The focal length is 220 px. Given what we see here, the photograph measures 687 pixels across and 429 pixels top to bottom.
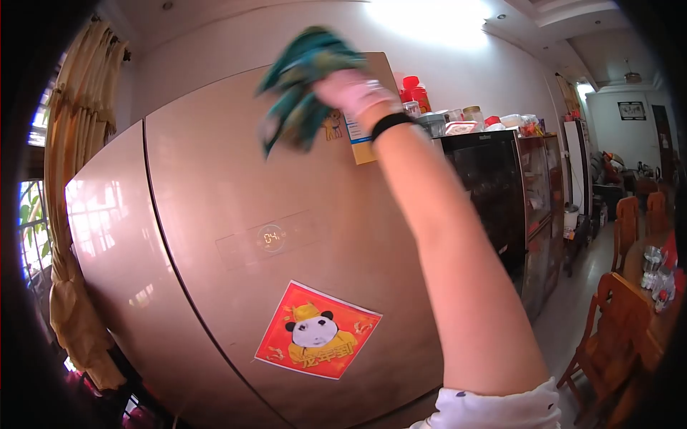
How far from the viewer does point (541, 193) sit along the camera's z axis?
1008 millimetres

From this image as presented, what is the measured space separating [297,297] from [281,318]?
0.057 meters

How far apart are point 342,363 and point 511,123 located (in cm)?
144.9

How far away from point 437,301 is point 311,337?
300 millimetres

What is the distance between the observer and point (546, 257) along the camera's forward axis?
112.7 centimetres

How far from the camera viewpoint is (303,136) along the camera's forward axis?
327 mm

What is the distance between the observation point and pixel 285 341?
1.217 ft

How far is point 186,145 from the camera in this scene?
3.428 feet

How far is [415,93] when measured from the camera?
0.958 m

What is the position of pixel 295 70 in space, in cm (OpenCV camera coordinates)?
(-9.6, -23.3, 28.2)

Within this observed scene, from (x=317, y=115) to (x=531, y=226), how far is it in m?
1.237

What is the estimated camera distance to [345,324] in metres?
0.406

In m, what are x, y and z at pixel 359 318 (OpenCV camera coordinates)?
(0.007, 0.204, 0.416)

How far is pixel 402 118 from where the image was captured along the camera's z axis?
0.847 feet

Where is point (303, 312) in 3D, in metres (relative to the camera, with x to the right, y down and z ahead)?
(-0.099, 0.177, 0.375)

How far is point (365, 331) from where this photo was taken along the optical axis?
1.391 ft
